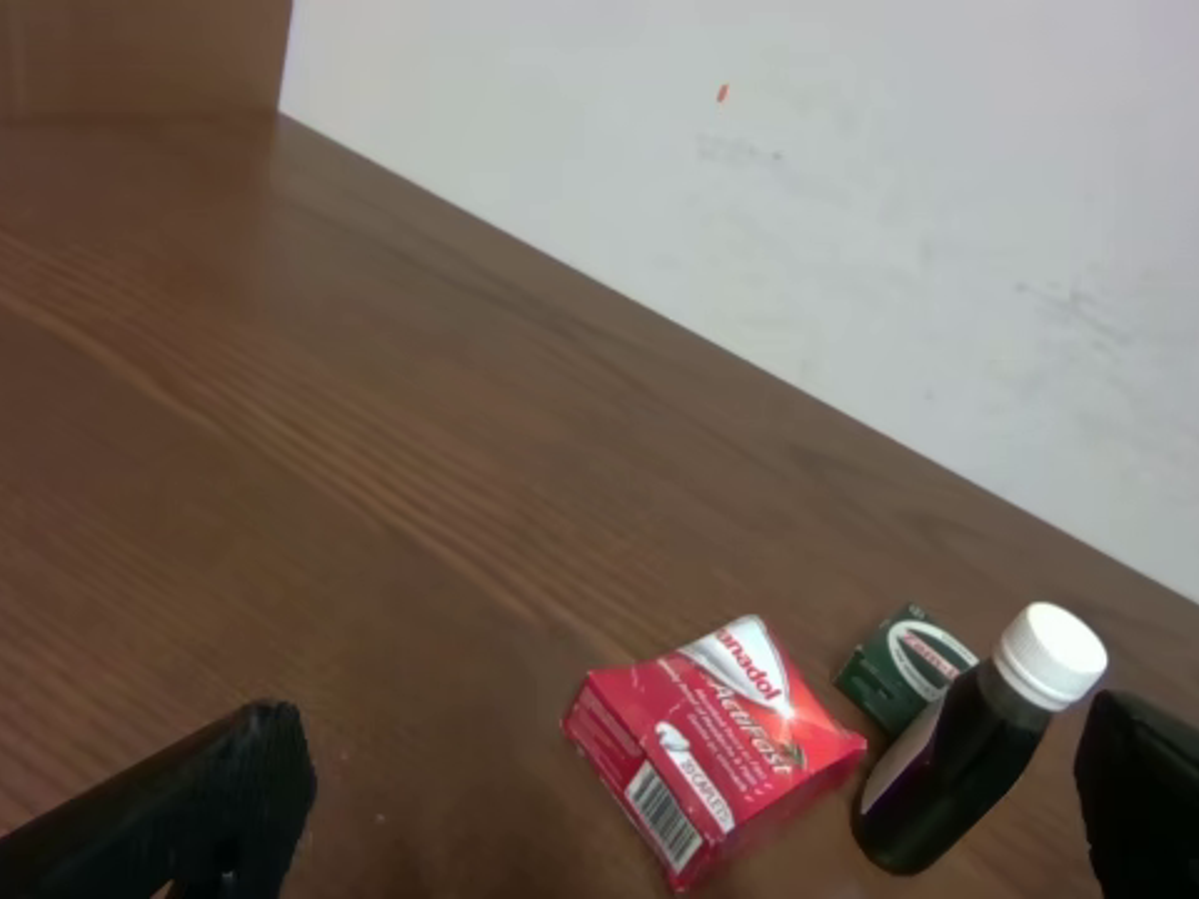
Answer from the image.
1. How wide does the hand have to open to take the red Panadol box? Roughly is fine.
~3 inches.
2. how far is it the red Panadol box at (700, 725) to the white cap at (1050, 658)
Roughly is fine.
~5 inches.
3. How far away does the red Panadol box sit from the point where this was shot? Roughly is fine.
~11 inches.
